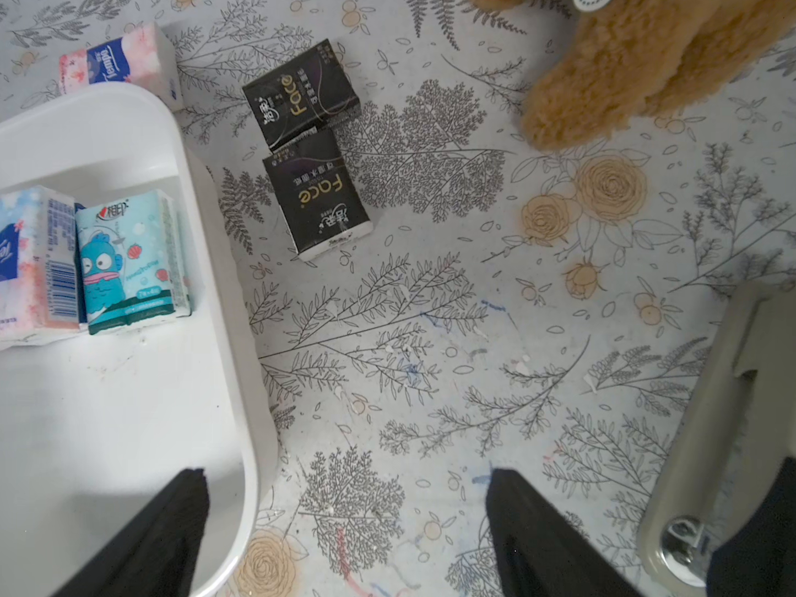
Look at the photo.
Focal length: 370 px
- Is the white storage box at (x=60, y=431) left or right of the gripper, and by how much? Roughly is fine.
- left 18 cm
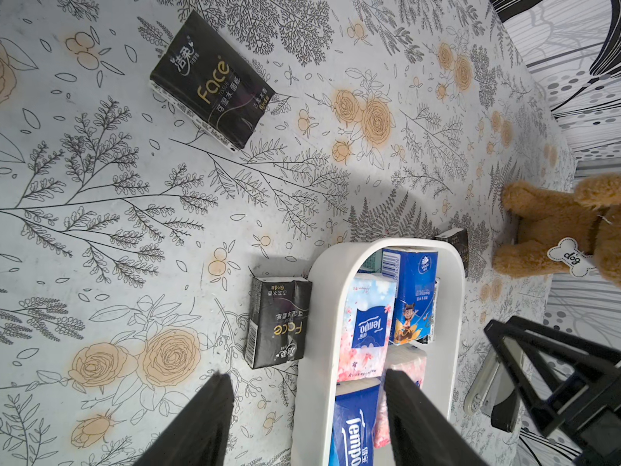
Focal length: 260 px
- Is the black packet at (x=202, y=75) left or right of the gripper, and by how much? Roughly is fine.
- left 6 cm
